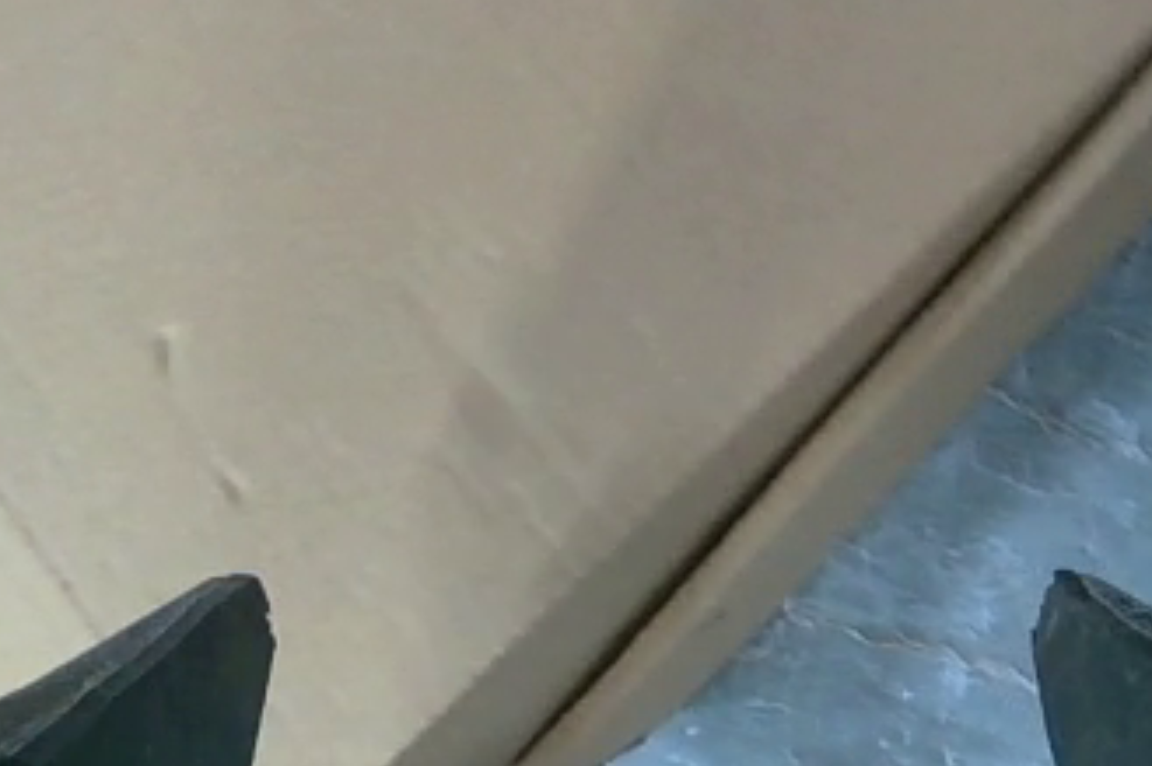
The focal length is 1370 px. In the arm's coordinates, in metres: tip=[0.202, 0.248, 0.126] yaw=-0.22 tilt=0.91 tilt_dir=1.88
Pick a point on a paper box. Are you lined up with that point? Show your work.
Paper box: pixel (418, 113)
Going straight down, the gripper lands at: (997, 464)
Gap right in the image ≈ -0.057 m
Gap up in the image ≈ 0.058 m
Image right, in the arm's axes = (cos(yaw), sin(yaw)) = (cos(-0.22), sin(-0.22)) = (0.976, -0.218)
Image up, in the arm's axes = (-sin(yaw), cos(yaw)) = (0.218, 0.976)
Move = gap right × image right + gap up × image up = -0.057 × (0.976, -0.218) + 0.058 × (0.218, 0.976) = (-0.043, 0.069) m
Target = tip + move = (0.202, 0.248) + (-0.043, 0.069) = (0.159, 0.317) m
Length of the move = √((-0.043)² + 0.069²) = 0.081 m
Lined up (within 0.02 m)? 0.081 ≥ 0.02, so no
